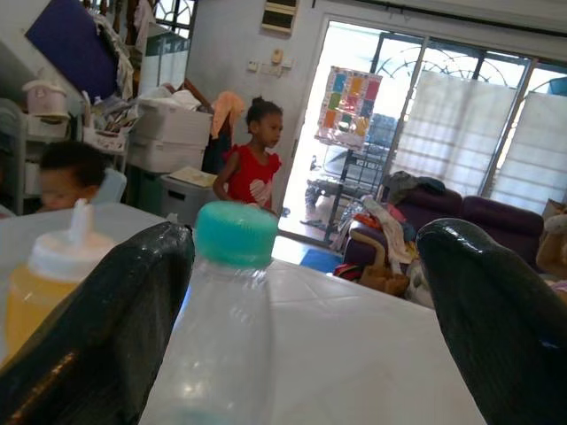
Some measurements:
Operator: distance camera the teal cap near (x=236, y=235)
Report lengths in millimetres. Don't use digits.
Robot: One hundred twenty millimetres.
Operator: distance camera the surface at (x=220, y=370)
Report lengths in millimetres. Don't use digits.
Robot: One hundred twenty-four millimetres.
Operator: distance camera the surface at (x=55, y=312)
Report lengths in millimetres. Don't use digits.
Robot: Fifty-nine millimetres.
Operator: distance camera the surface at (x=56, y=294)
Report lengths in millimetres. Don't use digits.
Robot: One hundred sixty-six millimetres.
Operator: distance camera the surface at (x=458, y=266)
Report lengths in millimetres. Don't use digits.
Robot: Eighty millimetres.
Operator: distance camera the surface at (x=524, y=306)
Report lengths in millimetres. Don't use digits.
Robot: Sixty-two millimetres.
Operator: What depth does the camera see the surface at (x=135, y=295) at? Report lengths in millimetres. Don't use digits.
Robot: Sixty-four millimetres.
